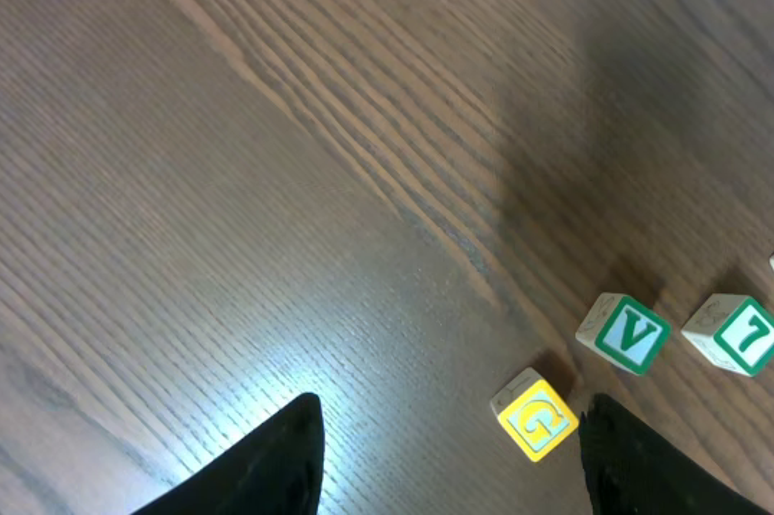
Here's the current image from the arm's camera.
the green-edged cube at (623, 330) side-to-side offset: 8.6 cm right.
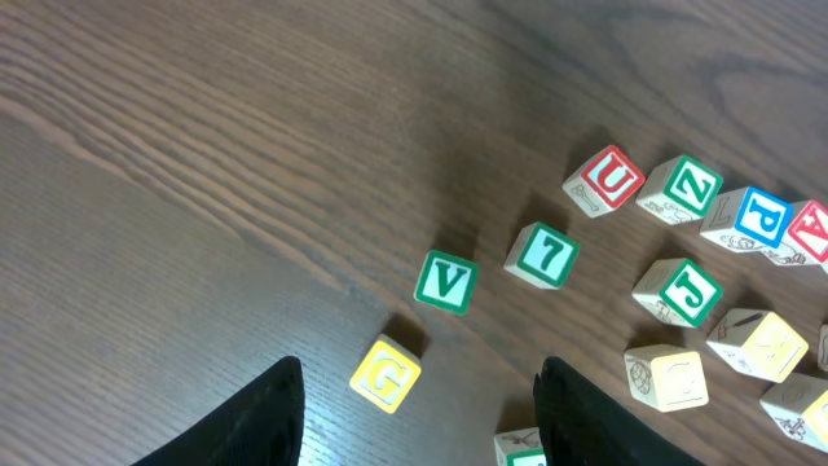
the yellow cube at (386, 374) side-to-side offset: 1.6 cm left.
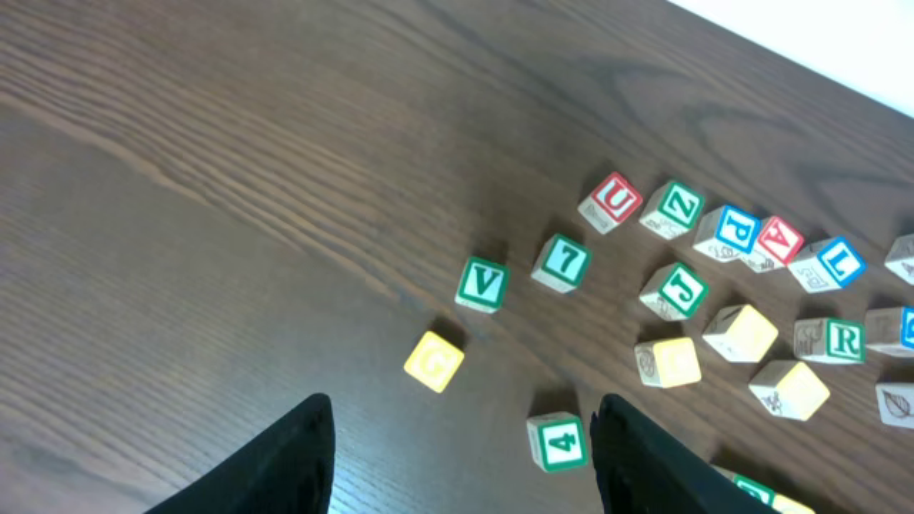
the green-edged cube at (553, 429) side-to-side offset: 6.1 cm right.
